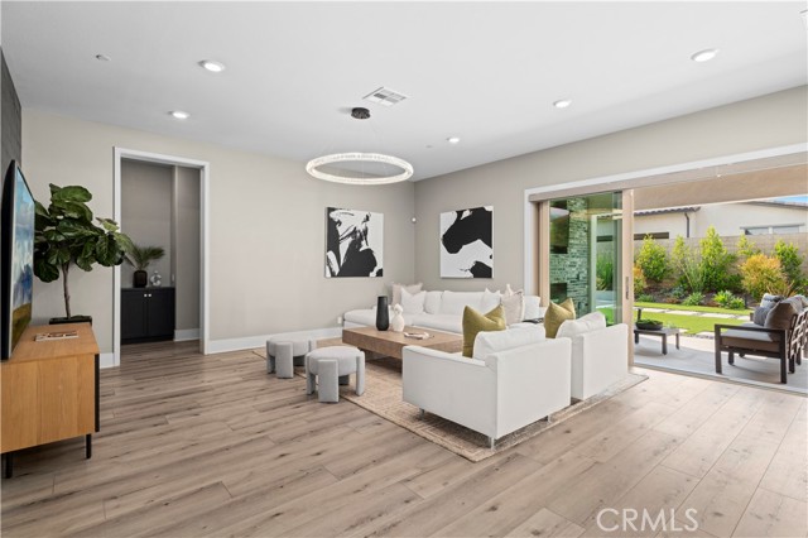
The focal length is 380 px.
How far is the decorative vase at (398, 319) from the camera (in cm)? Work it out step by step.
Edges: (397, 304), (397, 332)
Real span ≈ 38.1 cm
Span in pixels = 332 − 304 = 28 px
Depth = focal length × real span / span in pixels = 380 × 38.1 / 28 = 517.1 cm
